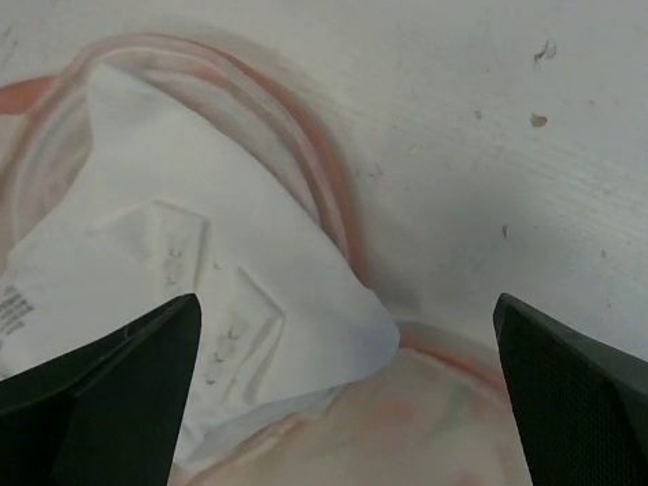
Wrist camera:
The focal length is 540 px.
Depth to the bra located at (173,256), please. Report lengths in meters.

Somewhere near 0.236 meters.

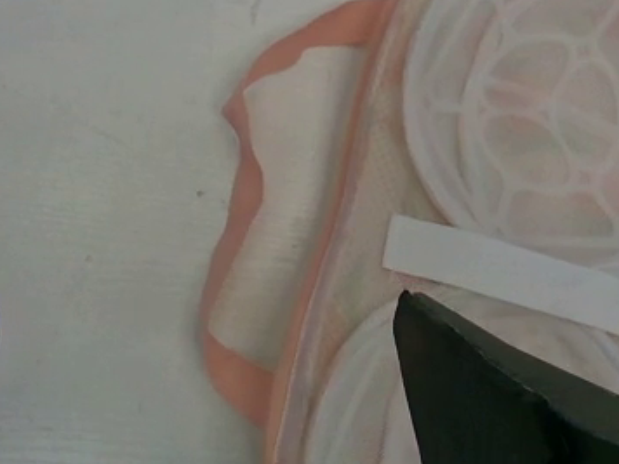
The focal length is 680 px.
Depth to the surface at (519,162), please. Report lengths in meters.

Somewhere near 0.294 meters.

